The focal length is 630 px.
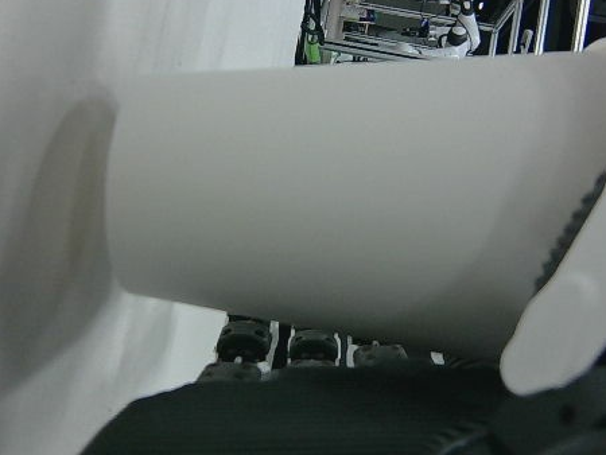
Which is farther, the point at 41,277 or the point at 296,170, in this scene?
the point at 41,277

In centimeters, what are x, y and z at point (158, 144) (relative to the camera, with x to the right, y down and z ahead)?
(-2.9, -1.7, 12.7)

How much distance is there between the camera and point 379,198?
112 millimetres

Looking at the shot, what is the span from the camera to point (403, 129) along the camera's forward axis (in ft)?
0.370

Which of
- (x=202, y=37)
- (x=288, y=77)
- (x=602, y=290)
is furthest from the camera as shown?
(x=202, y=37)

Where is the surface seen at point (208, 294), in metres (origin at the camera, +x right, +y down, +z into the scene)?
(-0.020, 0.014, 0.134)

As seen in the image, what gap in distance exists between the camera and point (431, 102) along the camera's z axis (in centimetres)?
11.4

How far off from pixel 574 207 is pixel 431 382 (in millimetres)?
37

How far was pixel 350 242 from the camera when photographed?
11.6cm

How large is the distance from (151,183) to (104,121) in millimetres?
45

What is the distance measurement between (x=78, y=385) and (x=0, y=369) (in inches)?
1.91

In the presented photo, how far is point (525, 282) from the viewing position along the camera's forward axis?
106 millimetres

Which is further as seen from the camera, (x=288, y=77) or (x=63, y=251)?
(x=63, y=251)

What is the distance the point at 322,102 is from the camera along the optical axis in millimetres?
121

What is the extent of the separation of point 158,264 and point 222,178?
24mm

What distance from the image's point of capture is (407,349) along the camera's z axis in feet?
0.428

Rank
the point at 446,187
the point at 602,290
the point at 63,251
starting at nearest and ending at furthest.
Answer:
the point at 602,290
the point at 446,187
the point at 63,251

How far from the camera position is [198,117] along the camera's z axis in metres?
0.127

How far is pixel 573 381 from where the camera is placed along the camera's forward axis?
7.7cm

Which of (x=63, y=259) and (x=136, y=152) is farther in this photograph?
(x=63, y=259)

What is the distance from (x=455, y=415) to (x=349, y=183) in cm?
4.5

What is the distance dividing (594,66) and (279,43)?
0.373 m

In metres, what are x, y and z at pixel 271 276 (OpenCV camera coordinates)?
(-0.006, 0.010, 0.123)
